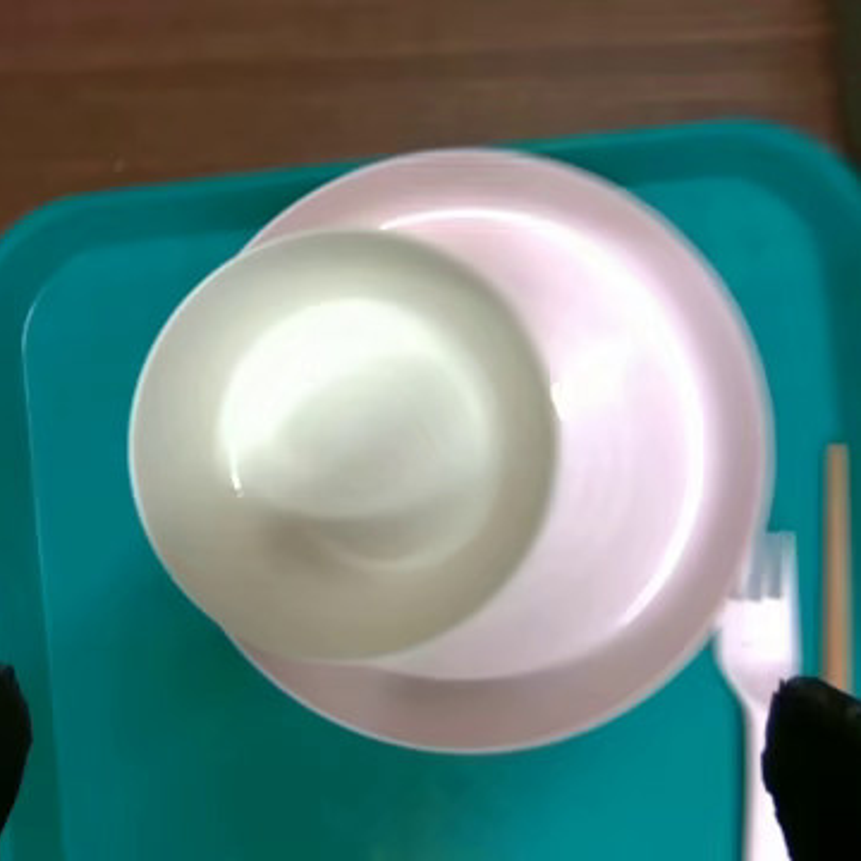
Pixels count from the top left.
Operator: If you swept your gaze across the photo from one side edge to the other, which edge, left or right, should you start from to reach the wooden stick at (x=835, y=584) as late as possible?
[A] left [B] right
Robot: [A]
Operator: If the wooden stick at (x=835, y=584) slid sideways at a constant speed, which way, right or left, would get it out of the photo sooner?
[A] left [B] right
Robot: [B]
